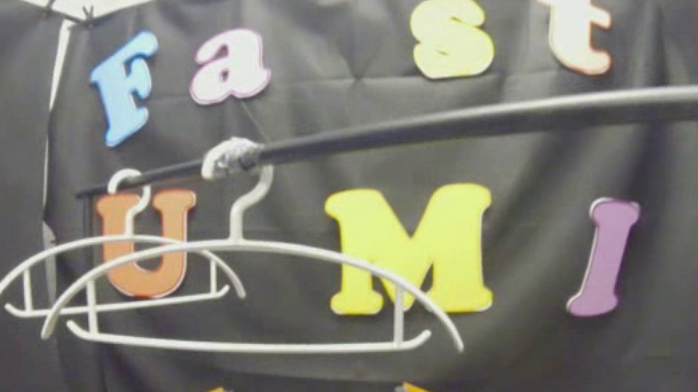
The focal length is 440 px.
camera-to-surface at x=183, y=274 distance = 79.9 cm
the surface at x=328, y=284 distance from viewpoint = 83.4 cm
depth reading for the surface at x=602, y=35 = 99.7 cm
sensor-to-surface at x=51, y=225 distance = 83.2 cm
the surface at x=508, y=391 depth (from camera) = 77.5 cm
